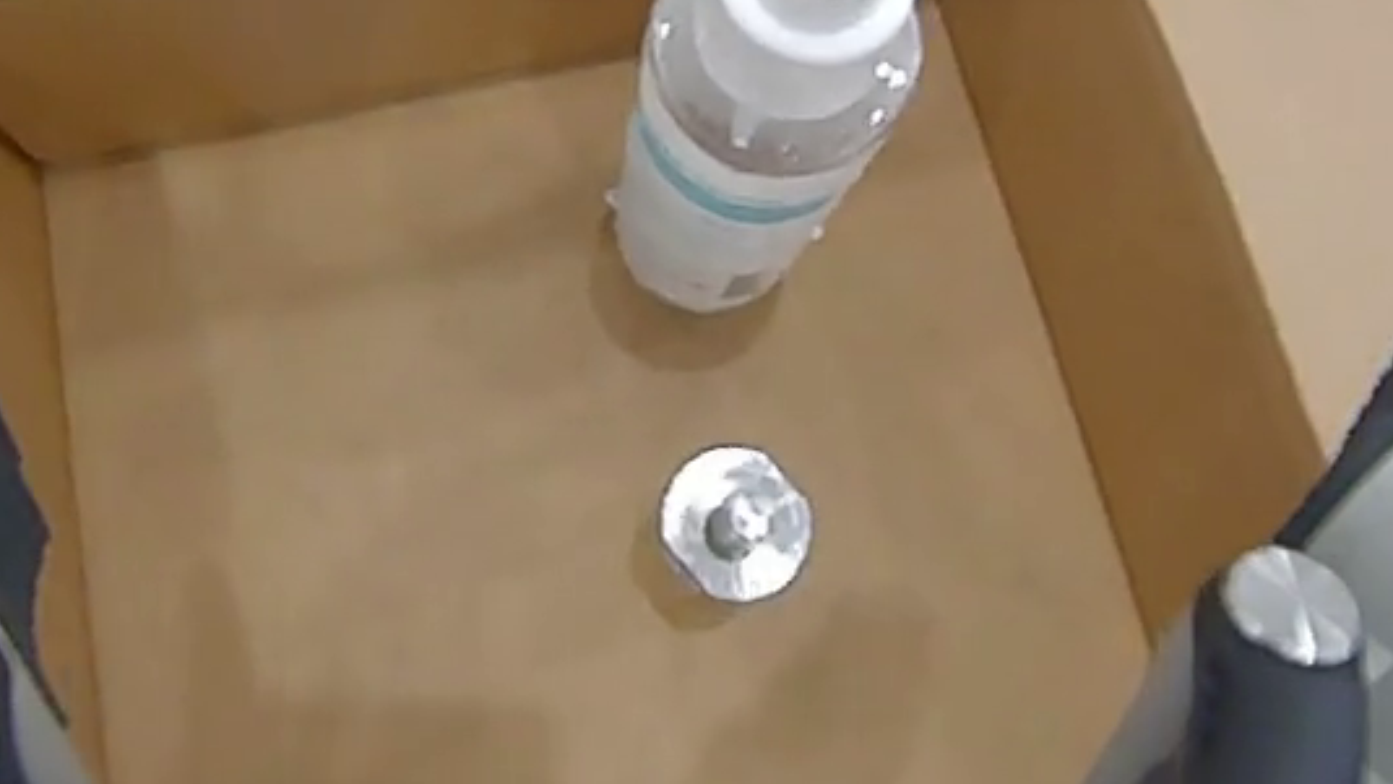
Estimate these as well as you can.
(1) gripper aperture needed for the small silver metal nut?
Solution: about 1.2 in
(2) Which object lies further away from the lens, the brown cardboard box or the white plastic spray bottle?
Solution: the brown cardboard box
